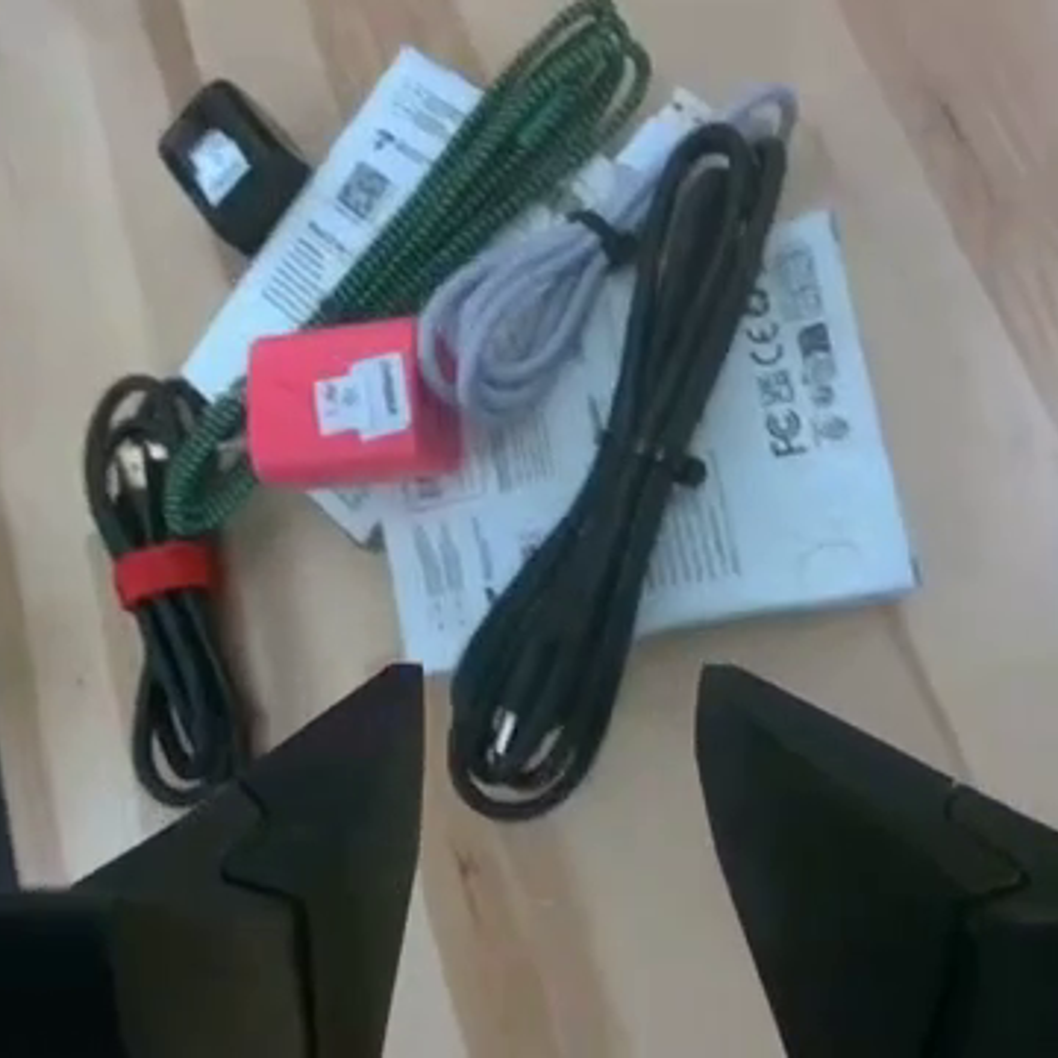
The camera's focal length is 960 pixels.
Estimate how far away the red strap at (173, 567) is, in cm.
25.9
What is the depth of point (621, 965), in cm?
22.3
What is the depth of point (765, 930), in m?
0.09
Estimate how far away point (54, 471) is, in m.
0.32
